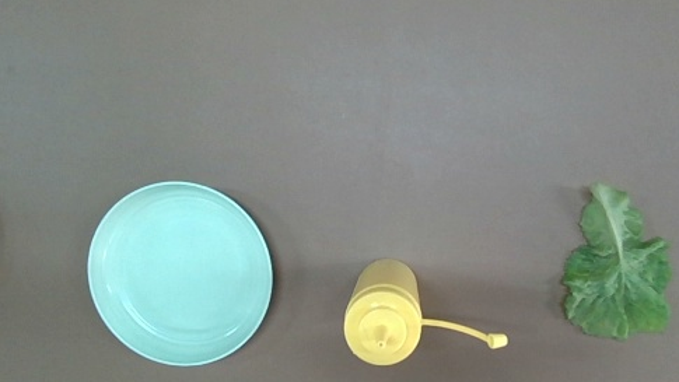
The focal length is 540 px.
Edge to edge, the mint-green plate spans 19.7 cm.
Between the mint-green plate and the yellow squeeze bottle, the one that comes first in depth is the yellow squeeze bottle.
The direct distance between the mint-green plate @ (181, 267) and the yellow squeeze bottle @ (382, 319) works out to 28.4 cm.
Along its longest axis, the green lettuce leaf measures 15.8 cm.
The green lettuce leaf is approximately 10.8 cm in width.
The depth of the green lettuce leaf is 57.1 cm.
